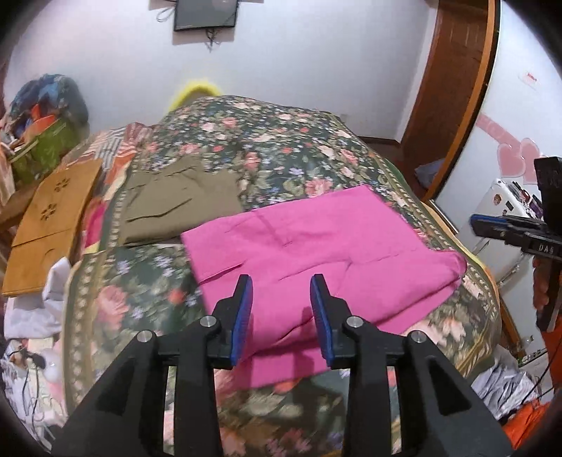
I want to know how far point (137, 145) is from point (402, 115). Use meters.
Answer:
about 2.492 meters
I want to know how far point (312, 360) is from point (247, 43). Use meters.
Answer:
about 1.640 meters
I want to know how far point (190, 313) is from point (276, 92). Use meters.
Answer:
about 1.632 meters
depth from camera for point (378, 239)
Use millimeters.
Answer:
about 265 millimeters
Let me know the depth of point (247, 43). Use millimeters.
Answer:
about 1051 millimeters
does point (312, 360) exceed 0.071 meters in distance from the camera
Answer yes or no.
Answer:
yes
